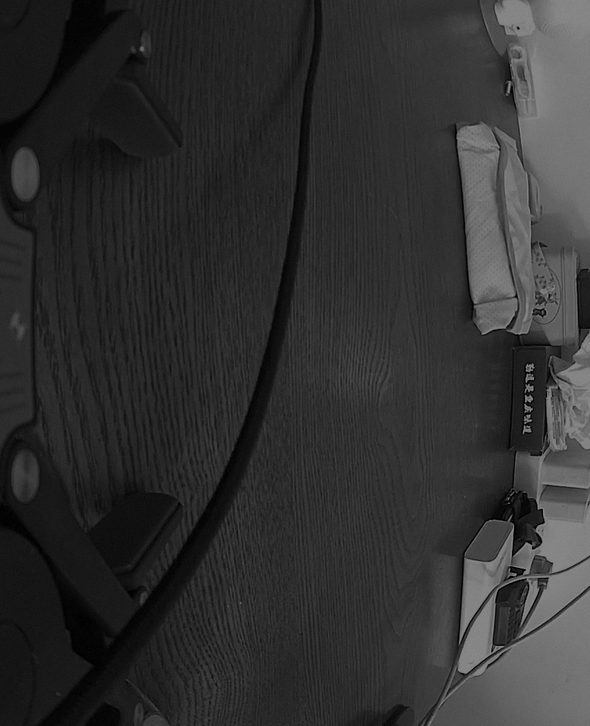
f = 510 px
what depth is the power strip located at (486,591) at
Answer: 15.7 inches
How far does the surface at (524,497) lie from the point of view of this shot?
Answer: 20.0 inches
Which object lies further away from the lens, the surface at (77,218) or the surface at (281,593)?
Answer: the surface at (281,593)
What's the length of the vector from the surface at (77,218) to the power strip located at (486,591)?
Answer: 16.6 inches
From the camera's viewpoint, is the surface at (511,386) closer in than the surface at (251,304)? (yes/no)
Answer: no
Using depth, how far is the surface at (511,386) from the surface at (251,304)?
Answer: 14.9 inches
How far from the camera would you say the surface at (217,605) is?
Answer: 7.6 inches
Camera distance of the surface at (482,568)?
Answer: 15.6 inches
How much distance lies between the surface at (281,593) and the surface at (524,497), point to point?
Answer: 15.0 inches
